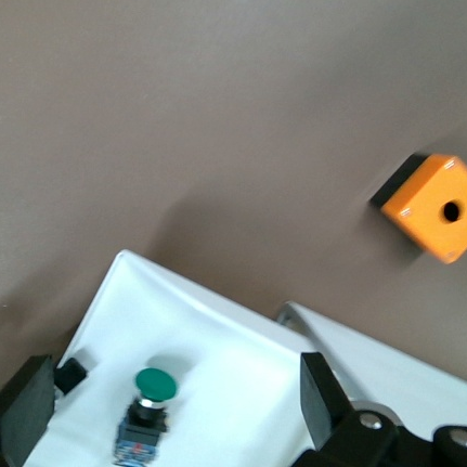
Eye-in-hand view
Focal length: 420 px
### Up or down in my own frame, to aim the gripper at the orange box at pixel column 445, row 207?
up

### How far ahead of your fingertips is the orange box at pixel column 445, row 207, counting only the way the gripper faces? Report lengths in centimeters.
23.6 cm

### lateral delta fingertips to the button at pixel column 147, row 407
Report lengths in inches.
1.4 in to the left

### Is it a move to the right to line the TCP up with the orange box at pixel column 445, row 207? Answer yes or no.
yes

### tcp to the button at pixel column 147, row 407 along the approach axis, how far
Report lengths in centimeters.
17.6 cm

